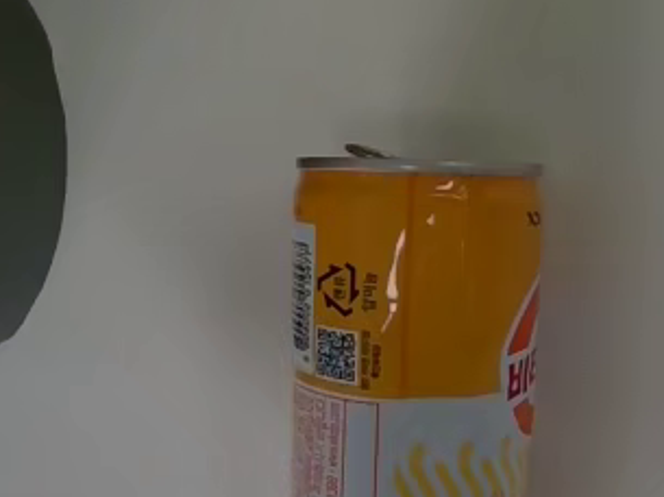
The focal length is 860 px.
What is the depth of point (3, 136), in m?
0.25
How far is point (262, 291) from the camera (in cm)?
23.9
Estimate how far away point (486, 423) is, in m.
0.17
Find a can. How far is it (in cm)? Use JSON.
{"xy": [414, 323], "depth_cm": 16.1}
